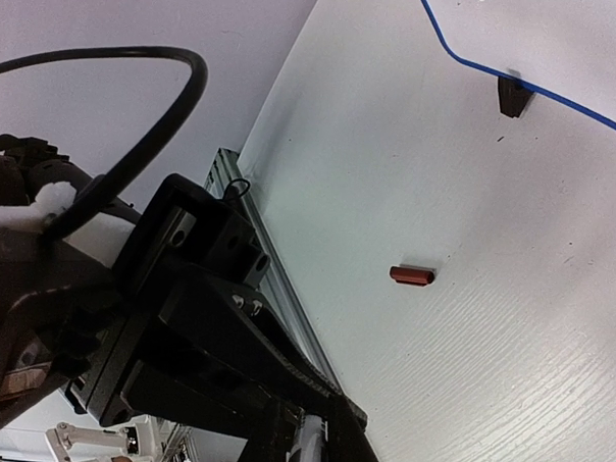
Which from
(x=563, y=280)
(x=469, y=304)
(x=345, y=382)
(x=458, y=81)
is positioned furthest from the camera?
(x=345, y=382)

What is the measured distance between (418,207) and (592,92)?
0.180 m

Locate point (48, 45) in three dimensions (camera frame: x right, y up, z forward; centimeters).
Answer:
(-42.3, 30.3, 40.8)

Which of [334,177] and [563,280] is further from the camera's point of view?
[334,177]

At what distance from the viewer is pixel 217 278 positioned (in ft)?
0.390

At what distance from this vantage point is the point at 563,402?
0.170 metres

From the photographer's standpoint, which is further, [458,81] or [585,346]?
[458,81]

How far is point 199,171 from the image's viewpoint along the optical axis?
2.240 feet

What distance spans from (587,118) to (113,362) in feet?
0.981

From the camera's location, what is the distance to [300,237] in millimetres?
455

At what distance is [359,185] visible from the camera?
0.375 m

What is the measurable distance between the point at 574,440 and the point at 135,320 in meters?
0.262

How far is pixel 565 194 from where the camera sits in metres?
0.195

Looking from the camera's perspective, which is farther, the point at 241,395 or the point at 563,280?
the point at 563,280

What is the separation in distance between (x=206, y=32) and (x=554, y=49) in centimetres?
52.5

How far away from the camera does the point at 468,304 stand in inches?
9.81

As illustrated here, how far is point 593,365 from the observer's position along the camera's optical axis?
16.0 cm

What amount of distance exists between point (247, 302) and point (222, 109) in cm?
56.2

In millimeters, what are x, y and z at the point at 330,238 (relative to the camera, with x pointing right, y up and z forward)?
(26, -8, 404)

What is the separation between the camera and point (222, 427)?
104mm

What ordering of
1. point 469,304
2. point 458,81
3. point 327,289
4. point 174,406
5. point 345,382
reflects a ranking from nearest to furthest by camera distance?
point 174,406
point 469,304
point 458,81
point 345,382
point 327,289

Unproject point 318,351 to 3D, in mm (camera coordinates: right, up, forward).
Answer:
(12, -139, 389)

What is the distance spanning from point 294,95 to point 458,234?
370 millimetres
